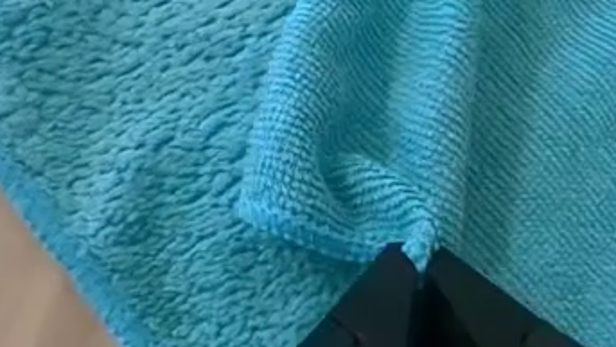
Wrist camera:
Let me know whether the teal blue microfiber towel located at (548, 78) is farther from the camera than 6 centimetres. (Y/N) Y
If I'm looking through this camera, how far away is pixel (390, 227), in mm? Around 115 millimetres
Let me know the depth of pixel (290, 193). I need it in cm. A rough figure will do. Around 11 centimetres
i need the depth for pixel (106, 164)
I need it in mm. Around 125 millimetres
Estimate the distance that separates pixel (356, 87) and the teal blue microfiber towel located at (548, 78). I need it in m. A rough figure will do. Around 0.05 metres
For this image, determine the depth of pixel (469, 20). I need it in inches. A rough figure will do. Around 5 inches
